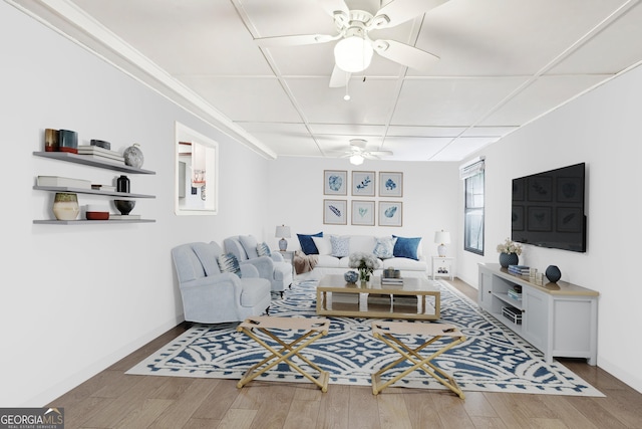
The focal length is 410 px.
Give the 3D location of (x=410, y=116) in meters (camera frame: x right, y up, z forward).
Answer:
(1.11, 1.22, 5.05)

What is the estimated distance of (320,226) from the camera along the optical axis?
8.92 meters

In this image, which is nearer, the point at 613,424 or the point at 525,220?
the point at 613,424

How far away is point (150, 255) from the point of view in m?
4.09

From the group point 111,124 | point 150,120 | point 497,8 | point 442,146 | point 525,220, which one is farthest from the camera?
point 442,146

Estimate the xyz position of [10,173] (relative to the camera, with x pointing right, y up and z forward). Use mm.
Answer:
(-1856, 246, 2436)

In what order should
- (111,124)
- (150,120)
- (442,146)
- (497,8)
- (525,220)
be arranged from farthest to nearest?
(442,146) > (525,220) > (150,120) > (111,124) > (497,8)

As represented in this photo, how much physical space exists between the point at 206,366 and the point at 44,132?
217 cm

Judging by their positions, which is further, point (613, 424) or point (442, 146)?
point (442, 146)

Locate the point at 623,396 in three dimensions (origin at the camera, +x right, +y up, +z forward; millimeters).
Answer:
(2257, -1355, 3041)

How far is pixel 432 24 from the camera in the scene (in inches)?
107

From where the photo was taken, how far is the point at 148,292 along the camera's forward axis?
4055 millimetres

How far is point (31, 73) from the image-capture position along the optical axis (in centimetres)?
259

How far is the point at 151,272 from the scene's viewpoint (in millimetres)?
4113

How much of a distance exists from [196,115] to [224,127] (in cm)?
66

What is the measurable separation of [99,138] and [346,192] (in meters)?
6.12

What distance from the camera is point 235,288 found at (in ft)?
14.4

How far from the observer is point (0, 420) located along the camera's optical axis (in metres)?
2.36

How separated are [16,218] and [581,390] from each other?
13.5 feet

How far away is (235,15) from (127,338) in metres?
2.89

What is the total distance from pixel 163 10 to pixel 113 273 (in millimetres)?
2139

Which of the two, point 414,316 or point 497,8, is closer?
point 497,8

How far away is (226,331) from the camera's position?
445 centimetres
